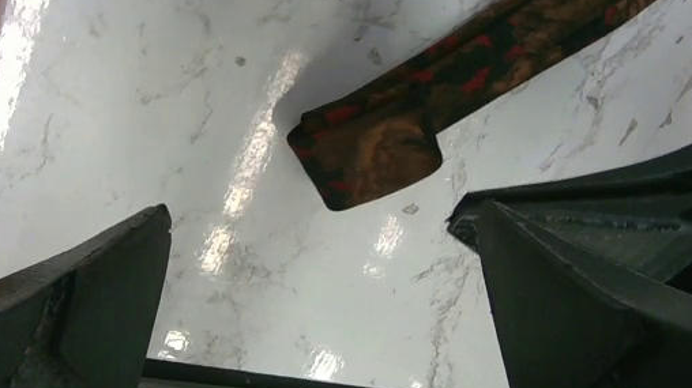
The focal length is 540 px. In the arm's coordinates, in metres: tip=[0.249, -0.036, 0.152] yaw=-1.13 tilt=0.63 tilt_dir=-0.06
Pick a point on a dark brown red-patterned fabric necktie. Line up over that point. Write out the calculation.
Dark brown red-patterned fabric necktie: at (363, 146)
Going straight down, the gripper lands at: (235, 97)
Error right in the picture ≈ 0.054 m
Error up in the picture ≈ -0.019 m
Picture right, in the arm's axes = (cos(yaw), sin(yaw)) = (cos(-1.13), sin(-1.13)) = (0.427, -0.904)
Picture up, in the arm's axes = (-sin(yaw), cos(yaw)) = (0.904, 0.427)
Move = error right × picture right + error up × picture up = 0.054 × (0.427, -0.904) + (-0.019) × (0.904, 0.427) = (0.006, -0.057) m
New position = tip + move = (0.249, -0.036) + (0.006, -0.057) = (0.255, -0.093) m
Length of the move = √(0.006² + (-0.057)²) = 0.057 m
Lined up to begin with (within 0.02 m)? 0.057 ≥ 0.02, so no
